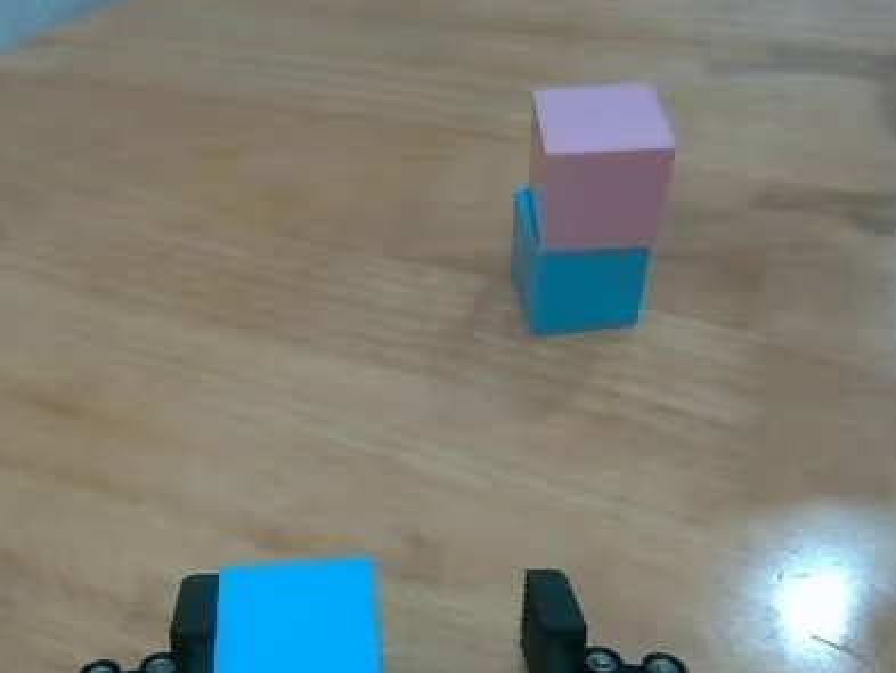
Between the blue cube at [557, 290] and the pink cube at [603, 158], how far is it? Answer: 4 centimetres.
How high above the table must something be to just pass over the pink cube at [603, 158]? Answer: 6 centimetres.
